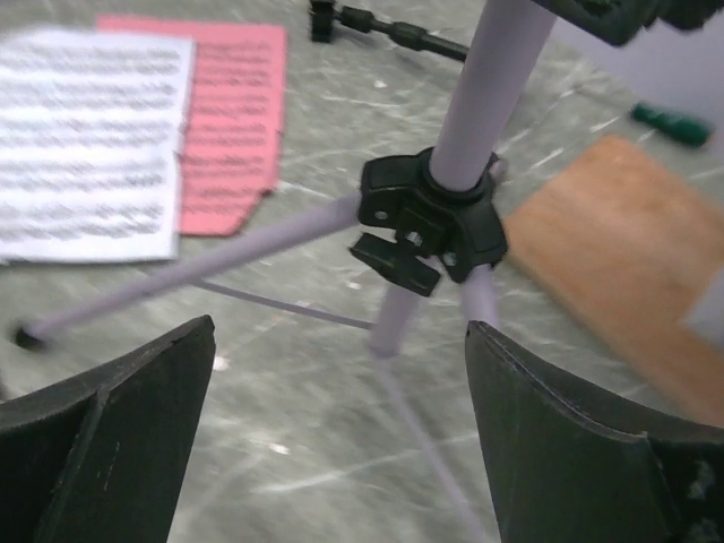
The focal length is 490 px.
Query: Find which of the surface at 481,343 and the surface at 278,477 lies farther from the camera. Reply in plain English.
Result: The more distant is the surface at 278,477.
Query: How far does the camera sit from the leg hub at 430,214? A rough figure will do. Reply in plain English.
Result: The leg hub at 430,214 sits about 18 cm away.
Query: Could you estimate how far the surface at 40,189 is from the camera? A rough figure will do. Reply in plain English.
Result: The camera is 42 cm from the surface at 40,189.
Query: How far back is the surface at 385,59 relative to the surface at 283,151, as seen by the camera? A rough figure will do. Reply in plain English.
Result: The surface at 385,59 sits 9 cm further back.
